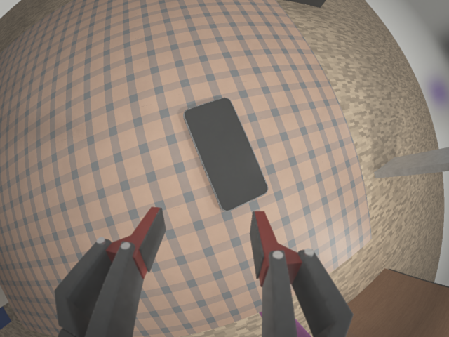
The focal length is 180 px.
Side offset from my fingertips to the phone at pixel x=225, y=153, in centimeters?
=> right: 1.1 centimetres
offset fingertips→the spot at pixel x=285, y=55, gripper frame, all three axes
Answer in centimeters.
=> right: 13.3 centimetres, up: 16.9 centimetres, forward: 27.8 centimetres
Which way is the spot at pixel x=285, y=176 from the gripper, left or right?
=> right
